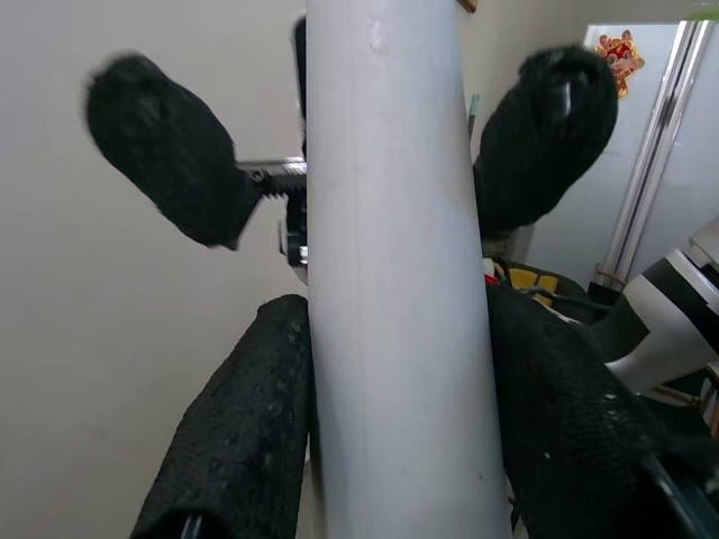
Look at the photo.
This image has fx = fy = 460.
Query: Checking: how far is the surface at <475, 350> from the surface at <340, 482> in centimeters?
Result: 3.2
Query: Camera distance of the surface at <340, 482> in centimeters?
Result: 7.6
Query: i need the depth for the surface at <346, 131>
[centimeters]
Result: 8.7
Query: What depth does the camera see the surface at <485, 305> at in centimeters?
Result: 8.7
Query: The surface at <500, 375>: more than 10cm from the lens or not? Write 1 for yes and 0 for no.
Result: 0
